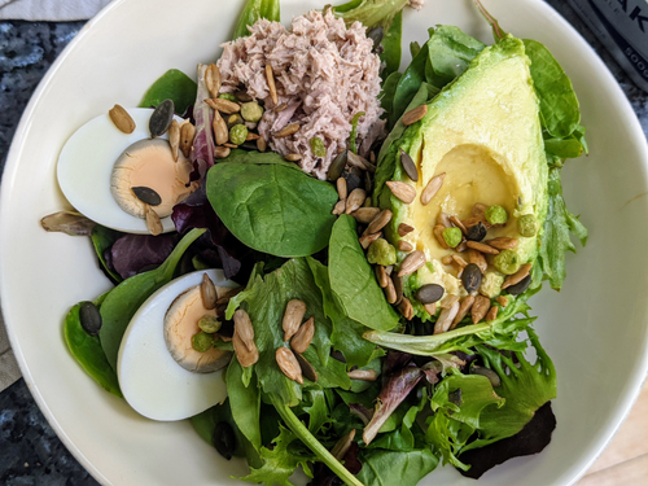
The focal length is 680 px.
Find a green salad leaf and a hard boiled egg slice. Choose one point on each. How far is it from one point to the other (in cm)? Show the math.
Green salad leaf: at (272, 205), depth ~ 22.9 cm
Hard boiled egg slice: at (158, 364), depth ~ 23.8 cm
Gap in the image plane ~ 6.9 cm
Depth gap = 23.8 - 22.9 = 0.9 cm
Straight-line distance = sqrt(gap in the image plane**2 + depth gap**2) = sqrt(6.9**2 + 0.9**2) = 7.0 cm
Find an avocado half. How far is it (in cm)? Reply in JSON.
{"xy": [474, 166], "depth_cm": 23.6}
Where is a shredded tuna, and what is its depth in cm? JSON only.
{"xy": [309, 83], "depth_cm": 23.6}
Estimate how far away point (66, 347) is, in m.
0.233
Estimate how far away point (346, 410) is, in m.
0.253
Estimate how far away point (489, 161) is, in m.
0.231
